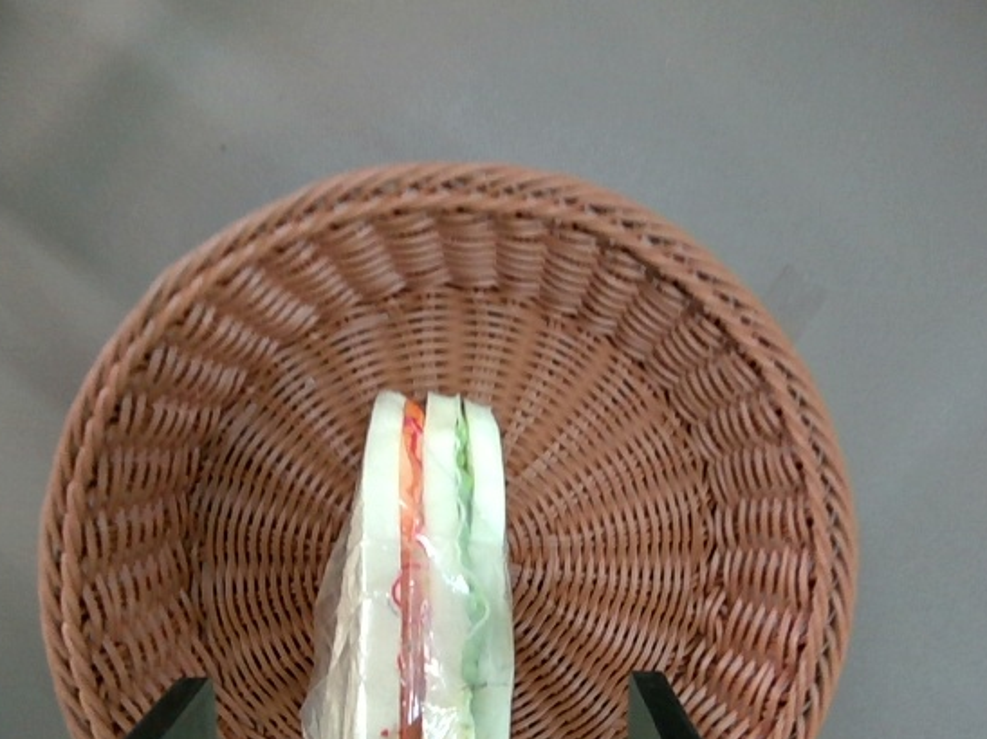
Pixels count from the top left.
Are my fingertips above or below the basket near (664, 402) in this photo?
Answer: below
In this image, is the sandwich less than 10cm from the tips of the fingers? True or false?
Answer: true
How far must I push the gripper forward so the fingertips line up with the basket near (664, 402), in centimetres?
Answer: 14.0cm
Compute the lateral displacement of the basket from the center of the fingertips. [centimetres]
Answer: right by 9.6cm
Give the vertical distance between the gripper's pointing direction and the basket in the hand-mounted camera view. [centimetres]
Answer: up by 4.1cm
